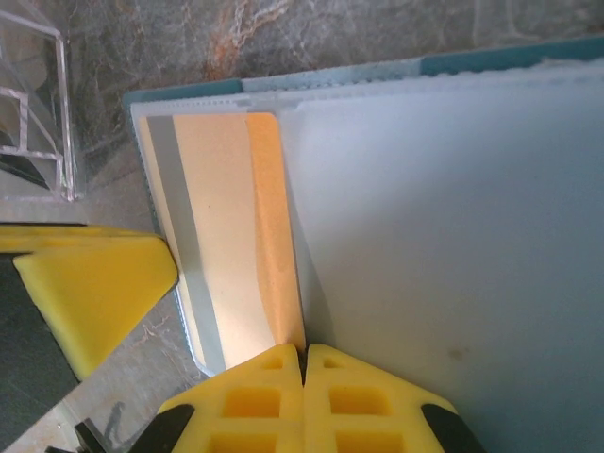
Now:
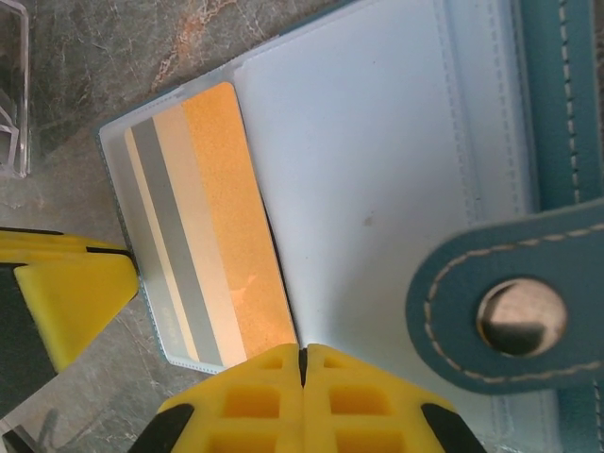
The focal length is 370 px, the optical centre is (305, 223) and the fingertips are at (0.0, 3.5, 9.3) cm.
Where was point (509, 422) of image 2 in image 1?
out of view
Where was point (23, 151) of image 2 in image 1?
[68, 175]
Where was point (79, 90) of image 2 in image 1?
[113, 118]
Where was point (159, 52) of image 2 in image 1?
[190, 80]
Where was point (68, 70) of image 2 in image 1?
[101, 97]
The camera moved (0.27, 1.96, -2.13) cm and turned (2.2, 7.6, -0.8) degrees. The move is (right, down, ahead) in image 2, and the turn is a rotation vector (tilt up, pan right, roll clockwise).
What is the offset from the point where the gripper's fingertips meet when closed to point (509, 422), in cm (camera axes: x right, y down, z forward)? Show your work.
Match in image 1: out of view, so can't triangulate
Depth ≈ 8.1 cm
Right of the camera = (x − centre x) × depth / focal length = (509 − 305) × 8.1 / 370 = 4.5 cm
Down from the camera = (y − centre y) × depth / focal length = (422 − 223) × 8.1 / 370 = 4.4 cm
From the fingertips = (right, down, depth) − fingertips = (4.5, 4.4, 8.1) − (0.0, 3.5, 9.3) = (4.5, 0.9, -1.2) cm
Is that point where the fingertips would close? maybe
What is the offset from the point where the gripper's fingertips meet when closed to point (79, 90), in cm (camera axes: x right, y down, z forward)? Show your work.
Match in image 1: (113, 118)
Lens distortion: small
With the camera's turn undone = (113, 118) rotated by (-2.2, -7.6, 0.8) degrees = (50, 122)
Disparity in y = 122 − 90 = 32 px
Pixels from centre = 122 − 223 = -101 px
Depth = (focal length × move down − pixels from centre × move ahead) / disparity = (370 × 1.96 − (-101) × (-2.13)) / 32 = (725.2 − 215.13) / 32 = 510.07 / 32 = 15.9 cm
Right of the camera = (x − centre x) × depth / focal length = (79 − 305) × 15.9 / 370 = -9.7 cm
Down from the camera = (y − centre y) × depth / focal length = (90 − 223) × 15.9 / 370 = -5.7 cm
From the fingertips = (right, down, depth) − fingertips = (-9.7, -5.7, 15.9) − (0.0, 3.5, 9.3) = (-9.7, -9.2, 6.6) cm
Is that point where the fingertips would close? no
